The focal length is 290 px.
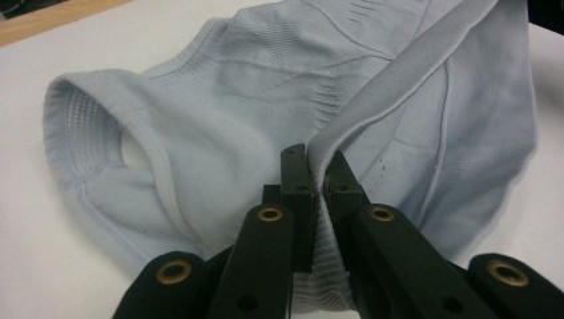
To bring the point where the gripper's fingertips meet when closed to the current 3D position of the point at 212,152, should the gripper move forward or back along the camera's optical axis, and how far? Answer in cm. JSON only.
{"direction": "forward", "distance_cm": 8.1}

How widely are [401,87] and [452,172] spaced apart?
13.1 centimetres

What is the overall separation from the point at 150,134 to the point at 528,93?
0.264 metres

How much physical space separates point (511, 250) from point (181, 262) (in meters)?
0.226

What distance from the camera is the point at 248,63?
0.785 ft

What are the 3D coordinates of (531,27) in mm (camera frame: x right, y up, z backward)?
(313, 167, -361)

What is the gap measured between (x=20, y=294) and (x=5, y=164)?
105mm

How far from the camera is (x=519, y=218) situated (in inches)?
8.24

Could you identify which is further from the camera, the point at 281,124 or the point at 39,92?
the point at 39,92

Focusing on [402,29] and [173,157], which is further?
[402,29]

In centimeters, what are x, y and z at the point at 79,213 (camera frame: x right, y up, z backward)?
(-13.1, -3.5, -18.5)

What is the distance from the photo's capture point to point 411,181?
0.208m

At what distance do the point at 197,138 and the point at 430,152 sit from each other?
0.172 metres

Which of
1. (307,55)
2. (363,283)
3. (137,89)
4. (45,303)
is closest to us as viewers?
(363,283)

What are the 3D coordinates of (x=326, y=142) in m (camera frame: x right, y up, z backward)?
(0.017, 0.006, -0.109)

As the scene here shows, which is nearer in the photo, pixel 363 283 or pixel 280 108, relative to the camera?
pixel 363 283

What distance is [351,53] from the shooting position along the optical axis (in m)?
0.237

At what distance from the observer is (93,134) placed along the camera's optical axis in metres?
0.207

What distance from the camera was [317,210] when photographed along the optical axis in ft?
0.284

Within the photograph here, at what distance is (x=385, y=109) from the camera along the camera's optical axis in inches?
4.27

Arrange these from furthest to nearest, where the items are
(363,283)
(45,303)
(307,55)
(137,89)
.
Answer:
(307,55) → (137,89) → (45,303) → (363,283)

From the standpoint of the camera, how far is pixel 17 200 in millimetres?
197

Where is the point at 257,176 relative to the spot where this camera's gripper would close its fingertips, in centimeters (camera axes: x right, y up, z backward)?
(-2.5, -0.8, -7.0)

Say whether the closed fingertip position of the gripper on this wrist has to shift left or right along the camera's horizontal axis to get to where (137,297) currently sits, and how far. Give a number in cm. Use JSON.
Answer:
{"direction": "left", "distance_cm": 3.6}

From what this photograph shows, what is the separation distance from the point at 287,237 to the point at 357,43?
0.722ft

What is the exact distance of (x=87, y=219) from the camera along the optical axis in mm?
184

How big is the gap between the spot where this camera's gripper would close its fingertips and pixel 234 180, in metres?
0.082
